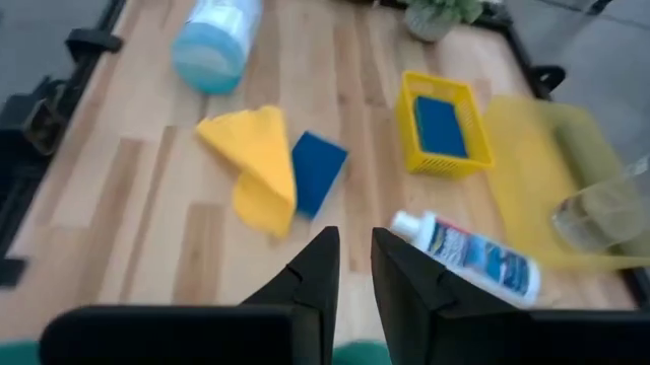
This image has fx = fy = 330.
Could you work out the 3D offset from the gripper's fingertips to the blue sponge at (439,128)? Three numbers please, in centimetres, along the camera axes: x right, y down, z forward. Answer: [15.0, -9.7, 35.5]
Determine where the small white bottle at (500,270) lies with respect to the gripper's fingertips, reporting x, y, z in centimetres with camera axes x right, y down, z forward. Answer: [19.0, 8.0, 26.6]
